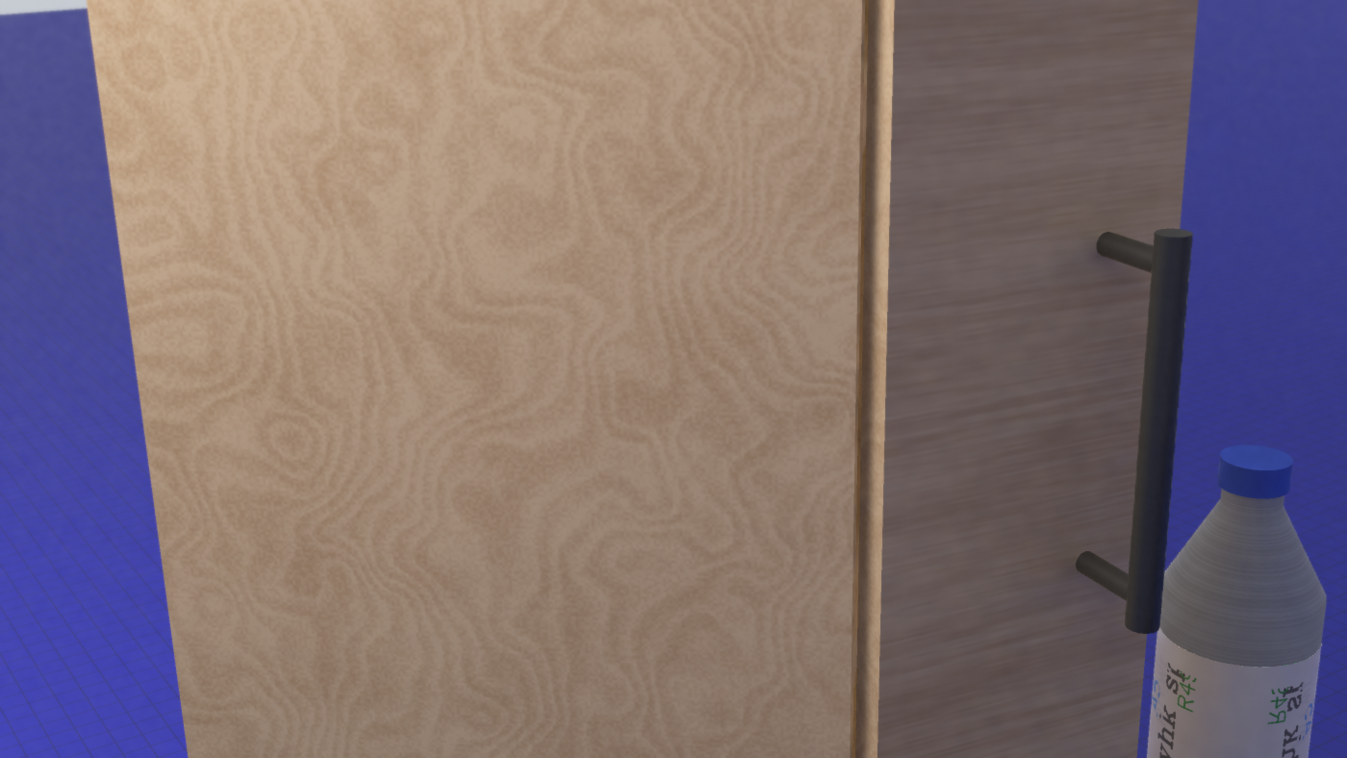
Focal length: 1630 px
[request] Depth check: which is nearer the camera, the bottle at (1239, 625) or the point at (89, 86)?
[reply] the bottle at (1239, 625)
[request] Which is nearer in depth, the point at (1203, 53) or the point at (109, 45)?
[reply] the point at (109, 45)
[request] Camera-to-point at (1089, 445) range?
[reply] 0.535 m
